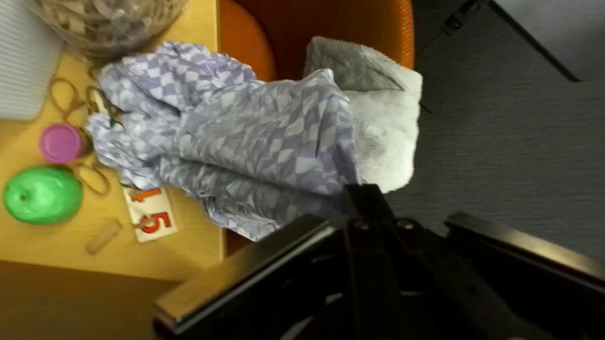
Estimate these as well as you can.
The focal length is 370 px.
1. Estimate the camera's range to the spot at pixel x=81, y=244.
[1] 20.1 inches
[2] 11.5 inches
[1]
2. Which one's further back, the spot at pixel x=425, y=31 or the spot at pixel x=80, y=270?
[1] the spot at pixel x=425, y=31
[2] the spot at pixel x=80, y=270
[1]
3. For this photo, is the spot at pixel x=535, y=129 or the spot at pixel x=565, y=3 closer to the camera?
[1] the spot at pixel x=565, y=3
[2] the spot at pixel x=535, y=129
[1]
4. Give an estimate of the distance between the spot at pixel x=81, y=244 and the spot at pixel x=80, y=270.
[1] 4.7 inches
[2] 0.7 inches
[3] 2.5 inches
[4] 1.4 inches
[4]
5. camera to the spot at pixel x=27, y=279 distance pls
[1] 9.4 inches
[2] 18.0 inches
[2]
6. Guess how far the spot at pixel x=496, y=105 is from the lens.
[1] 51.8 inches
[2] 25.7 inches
[1]
